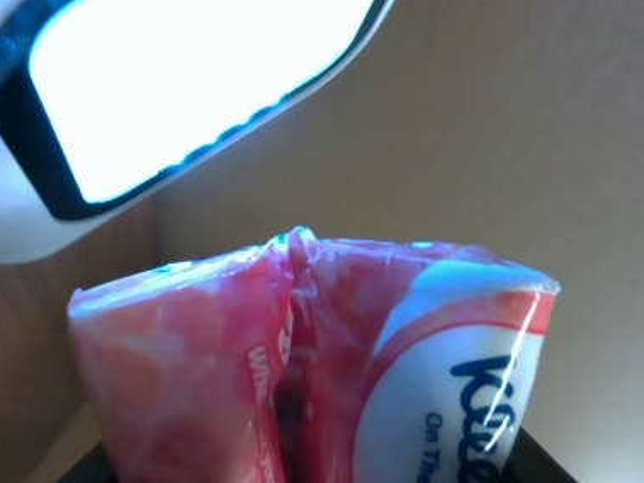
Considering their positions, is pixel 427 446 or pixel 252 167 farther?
pixel 252 167

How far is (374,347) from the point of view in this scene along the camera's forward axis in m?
0.069

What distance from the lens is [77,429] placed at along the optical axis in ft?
2.591

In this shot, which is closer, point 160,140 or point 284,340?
point 284,340

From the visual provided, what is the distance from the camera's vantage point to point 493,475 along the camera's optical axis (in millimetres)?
67

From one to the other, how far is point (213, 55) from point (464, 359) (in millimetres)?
61

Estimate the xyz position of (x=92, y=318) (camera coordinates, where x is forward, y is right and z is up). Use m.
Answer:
(0.064, -0.027, -0.009)

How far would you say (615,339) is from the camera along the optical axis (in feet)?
1.017

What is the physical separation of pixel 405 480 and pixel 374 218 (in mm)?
282

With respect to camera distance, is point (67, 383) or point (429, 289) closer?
point (429, 289)

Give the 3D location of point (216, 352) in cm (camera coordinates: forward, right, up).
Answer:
(6.6, -1.3, -1.3)

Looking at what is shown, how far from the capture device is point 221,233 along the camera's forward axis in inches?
19.08

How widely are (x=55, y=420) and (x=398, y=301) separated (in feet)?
2.363

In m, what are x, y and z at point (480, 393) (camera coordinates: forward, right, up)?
(0.065, 0.018, -0.018)

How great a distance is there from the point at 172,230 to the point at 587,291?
38.3 centimetres

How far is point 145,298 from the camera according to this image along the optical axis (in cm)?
6.6

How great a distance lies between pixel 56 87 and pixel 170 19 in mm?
18

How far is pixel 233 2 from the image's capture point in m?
0.081

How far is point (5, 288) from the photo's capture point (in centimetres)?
28.5

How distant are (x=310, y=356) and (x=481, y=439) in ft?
0.076

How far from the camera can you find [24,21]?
59 millimetres

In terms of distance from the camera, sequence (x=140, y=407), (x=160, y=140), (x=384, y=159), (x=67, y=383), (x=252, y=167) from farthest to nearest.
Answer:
(x=67, y=383) → (x=252, y=167) → (x=384, y=159) → (x=160, y=140) → (x=140, y=407)

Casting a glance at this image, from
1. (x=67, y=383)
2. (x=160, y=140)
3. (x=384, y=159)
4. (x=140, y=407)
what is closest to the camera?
(x=140, y=407)
